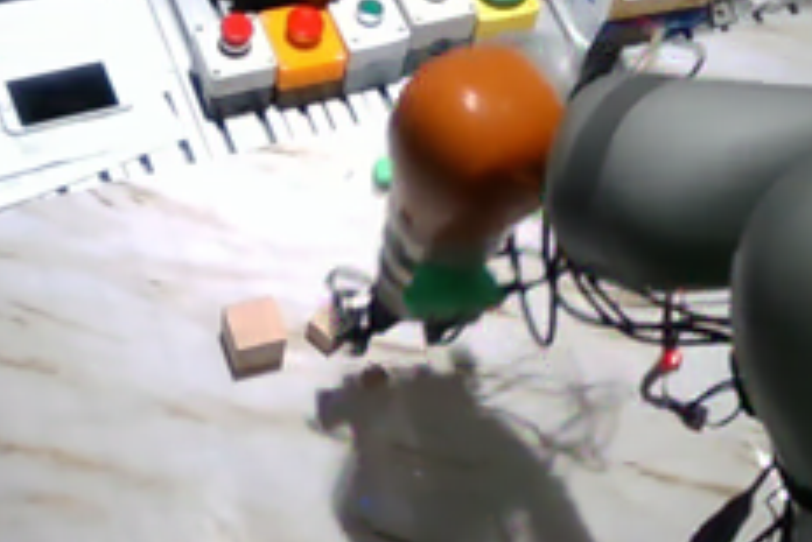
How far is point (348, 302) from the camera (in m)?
1.378
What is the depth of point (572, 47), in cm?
113.4
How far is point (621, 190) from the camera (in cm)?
93.7
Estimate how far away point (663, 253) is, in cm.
93.8
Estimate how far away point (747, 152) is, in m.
0.904
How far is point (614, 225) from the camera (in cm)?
94.9
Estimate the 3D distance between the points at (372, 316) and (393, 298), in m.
0.073
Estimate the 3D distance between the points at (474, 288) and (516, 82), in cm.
33.4
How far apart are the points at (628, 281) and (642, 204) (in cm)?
6.7
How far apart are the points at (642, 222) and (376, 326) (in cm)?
49.8
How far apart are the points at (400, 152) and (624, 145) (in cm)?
22.5
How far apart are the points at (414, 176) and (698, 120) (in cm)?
25.5
